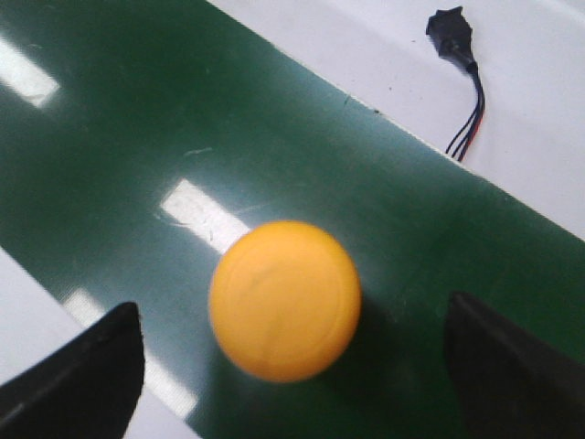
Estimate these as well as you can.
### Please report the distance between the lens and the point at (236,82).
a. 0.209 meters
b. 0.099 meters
a

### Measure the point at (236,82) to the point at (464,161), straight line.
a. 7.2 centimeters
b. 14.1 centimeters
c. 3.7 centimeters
b

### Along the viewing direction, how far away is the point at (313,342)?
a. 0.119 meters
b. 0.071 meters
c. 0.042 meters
a

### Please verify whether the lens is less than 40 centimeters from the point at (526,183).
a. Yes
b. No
a

